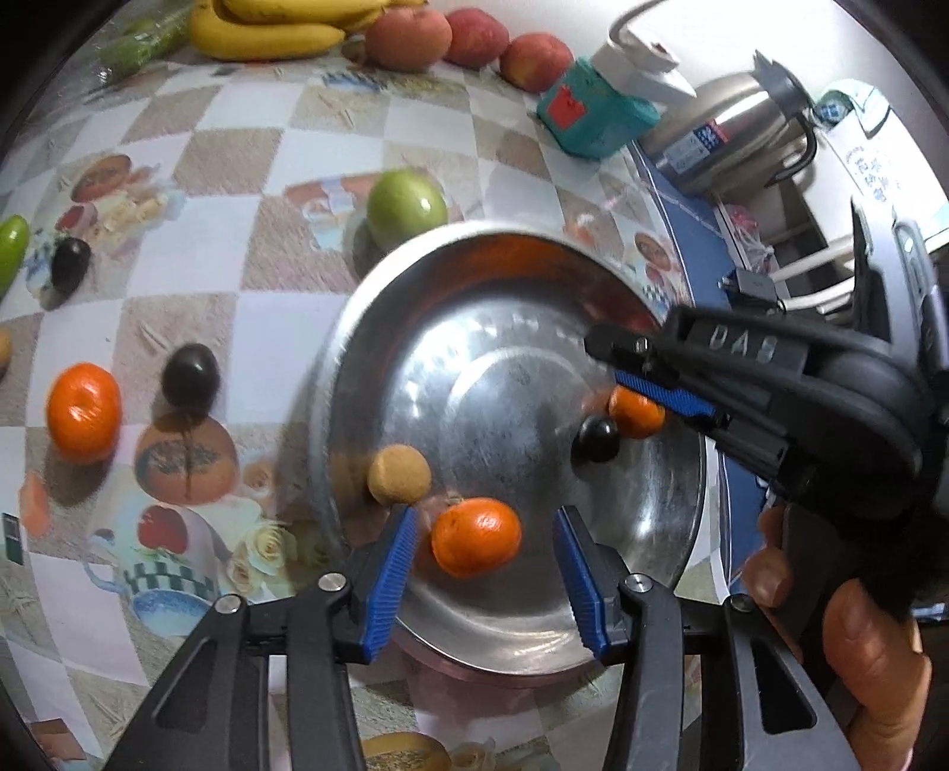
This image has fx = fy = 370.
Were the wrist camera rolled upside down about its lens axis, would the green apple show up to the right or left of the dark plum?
right

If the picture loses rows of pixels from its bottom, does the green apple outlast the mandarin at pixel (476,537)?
yes

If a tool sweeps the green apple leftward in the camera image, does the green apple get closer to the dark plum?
no

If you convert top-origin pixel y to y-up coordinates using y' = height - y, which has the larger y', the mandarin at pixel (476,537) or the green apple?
the green apple

